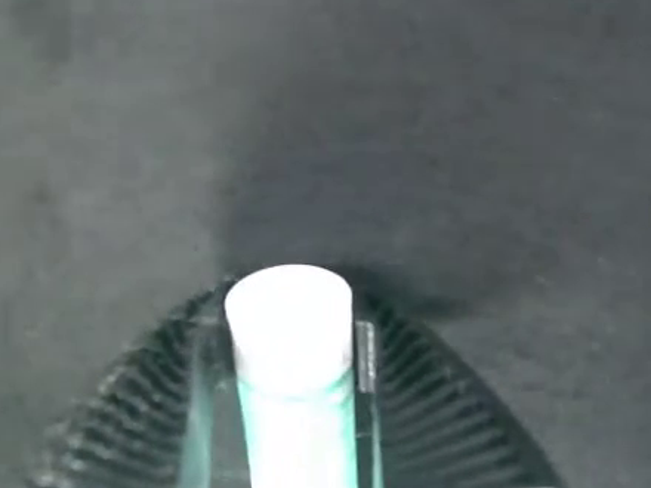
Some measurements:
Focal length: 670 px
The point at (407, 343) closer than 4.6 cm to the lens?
Nope
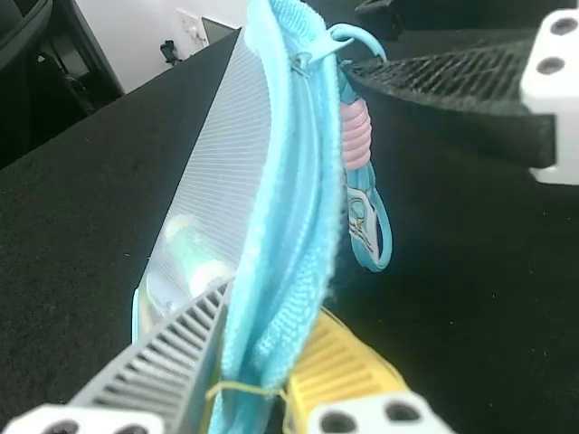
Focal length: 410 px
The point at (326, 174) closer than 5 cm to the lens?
Nope
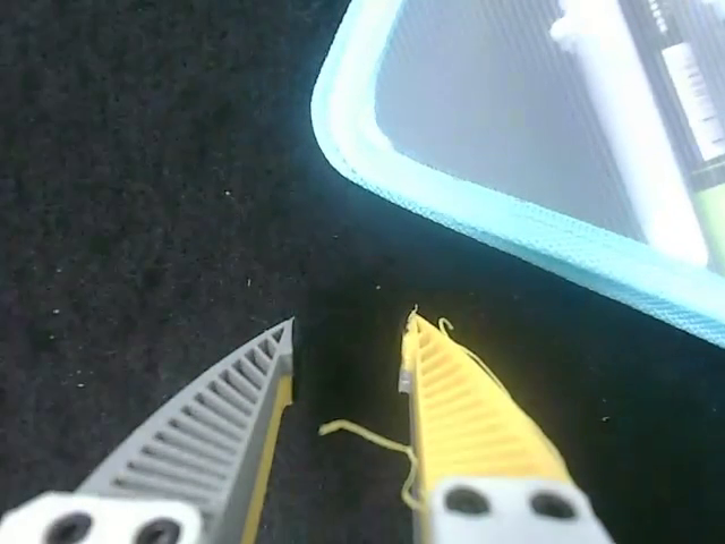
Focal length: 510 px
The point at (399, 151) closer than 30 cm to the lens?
Yep
